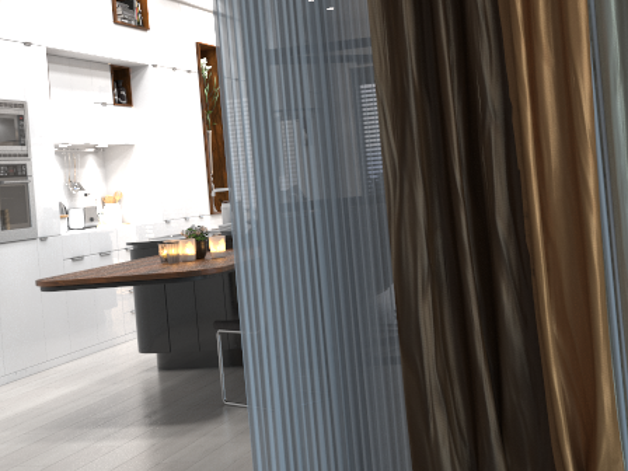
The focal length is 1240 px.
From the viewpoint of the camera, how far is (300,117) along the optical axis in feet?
12.5

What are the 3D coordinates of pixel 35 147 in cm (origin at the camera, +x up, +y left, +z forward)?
(65, 205, 913)

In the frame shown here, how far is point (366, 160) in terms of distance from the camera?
12.4 feet

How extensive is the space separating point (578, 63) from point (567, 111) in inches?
5.7

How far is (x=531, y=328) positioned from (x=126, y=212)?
820 centimetres

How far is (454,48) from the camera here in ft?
12.0

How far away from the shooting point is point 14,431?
6.70 metres

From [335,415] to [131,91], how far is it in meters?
7.93

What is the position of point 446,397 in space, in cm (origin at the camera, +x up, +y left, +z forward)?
(-46, -38, 360)

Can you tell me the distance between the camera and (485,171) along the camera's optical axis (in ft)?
11.8

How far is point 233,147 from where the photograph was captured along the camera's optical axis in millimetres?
3896

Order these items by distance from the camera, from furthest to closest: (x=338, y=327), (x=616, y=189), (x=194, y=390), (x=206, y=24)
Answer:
(x=206, y=24) > (x=194, y=390) > (x=338, y=327) > (x=616, y=189)

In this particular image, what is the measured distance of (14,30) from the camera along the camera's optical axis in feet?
29.3

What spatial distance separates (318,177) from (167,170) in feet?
25.7

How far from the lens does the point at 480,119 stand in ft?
11.8

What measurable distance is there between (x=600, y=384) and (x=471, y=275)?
18.3 inches

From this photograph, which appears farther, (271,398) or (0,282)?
(0,282)

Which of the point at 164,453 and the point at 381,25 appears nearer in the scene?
the point at 381,25

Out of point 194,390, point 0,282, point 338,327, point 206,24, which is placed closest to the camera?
point 338,327

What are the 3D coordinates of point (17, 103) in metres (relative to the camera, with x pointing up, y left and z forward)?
(0.95, 2.13, 8.89)

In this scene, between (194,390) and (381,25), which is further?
(194,390)

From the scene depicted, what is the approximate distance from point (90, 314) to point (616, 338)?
676 centimetres

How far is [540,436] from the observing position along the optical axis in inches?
142
